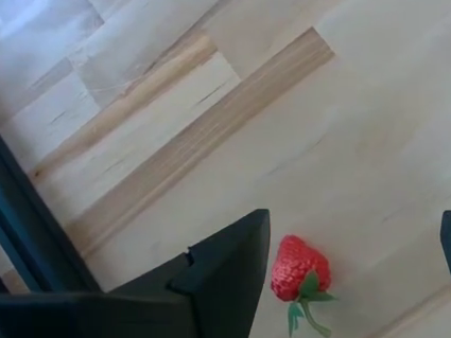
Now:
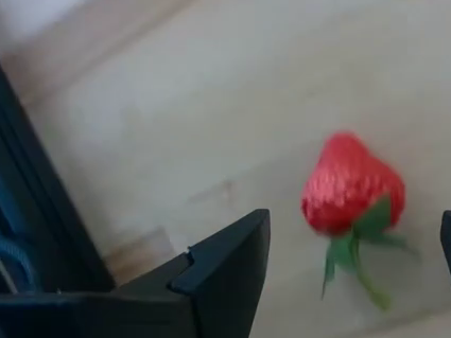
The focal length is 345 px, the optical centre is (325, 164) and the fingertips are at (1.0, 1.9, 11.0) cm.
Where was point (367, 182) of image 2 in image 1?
[302, 265]
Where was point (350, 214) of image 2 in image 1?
[296, 285]
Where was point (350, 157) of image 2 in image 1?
[293, 251]
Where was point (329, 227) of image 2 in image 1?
[286, 295]
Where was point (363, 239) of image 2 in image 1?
[309, 299]
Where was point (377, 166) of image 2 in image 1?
[308, 254]
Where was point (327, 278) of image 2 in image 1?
[291, 327]
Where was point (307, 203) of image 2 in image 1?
[272, 283]
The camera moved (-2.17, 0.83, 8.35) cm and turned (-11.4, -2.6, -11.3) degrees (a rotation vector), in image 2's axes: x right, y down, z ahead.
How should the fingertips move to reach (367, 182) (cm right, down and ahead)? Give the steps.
Match in image 1: (302, 265)
Lens distortion: small
Without the rotation = (302, 265) rotated by (11.4, 2.6, 11.3) degrees = (306, 189)
Parallax in x = 306 − 367 = -61 px
Pixels from centre = 306 − 325 = -19 px
Depth = (focal length × move right − pixels from centre × move ahead) / parallax = (345 × (-2.17) − (-19) × 8.35) / (-61) = (-748.65 − (-158.65)) / (-61) = -590 / (-61) = 9.7 cm
Right of the camera = (x − centre x) × depth / focal length = (367 − 325) × 9.7 / 345 = 1.2 cm
Down from the camera = (y − centre y) × depth / focal length = (182 − 164) × 9.7 / 345 = 0.5 cm
Offset = (right, down, depth) − fingertips = (1.2, 0.5, 9.7) − (1.0, 1.9, 11.0) = (0.2, -1.4, -1.3) cm
Would closing now pinch that exact spot? maybe
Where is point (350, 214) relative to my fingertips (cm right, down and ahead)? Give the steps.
Match in image 1: (296, 285)
Lens distortion: small
Without the rotation = (296, 285) rotated by (11.4, 2.6, 11.3) degrees = (297, 206)
Parallax in x = 297 − 350 = -53 px
Pixels from centre = 297 − 325 = -28 px
Depth = (focal length × move right − pixels from centre × move ahead) / parallax = (345 × (-2.17) − (-28) × 8.35) / (-53) = (-748.65 − (-233.8)) / (-53) = -514.85 / (-53) = 9.7 cm
Right of the camera = (x − centre x) × depth / focal length = (350 − 325) × 9.7 / 345 = 0.7 cm
Down from the camera = (y − centre y) × depth / focal length = (214 − 164) × 9.7 / 345 = 1.4 cm
Offset = (right, down, depth) − fingertips = (0.7, 1.4, 9.7) − (1.0, 1.9, 11.0) = (-0.3, -0.5, -1.3) cm
Would closing now pinch that exact spot? yes
